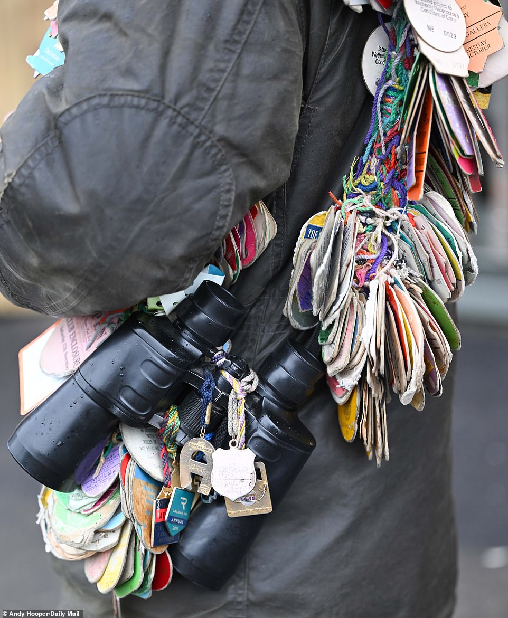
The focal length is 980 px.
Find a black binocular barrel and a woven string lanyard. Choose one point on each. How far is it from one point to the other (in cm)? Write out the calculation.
Black binocular barrel: at (270, 447), depth ≈ 65.4 cm
Woven string lanyard: at (236, 400), depth ≈ 65.5 cm
Offset across the image ≈ 3.8 cm
Depth offset = 65.5 - 65.4 = 0.1 cm
Straight-line distance = √(offset across the image² + depth offset²) = √(3.8² + 0.1²) = 3.8 cm
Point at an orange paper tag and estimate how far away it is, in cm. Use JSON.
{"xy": [422, 146], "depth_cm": 64.3}
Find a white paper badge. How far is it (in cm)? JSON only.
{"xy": [374, 58], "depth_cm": 65.4}
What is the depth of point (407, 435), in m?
0.738
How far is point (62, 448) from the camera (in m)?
0.645
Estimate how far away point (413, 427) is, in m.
0.741
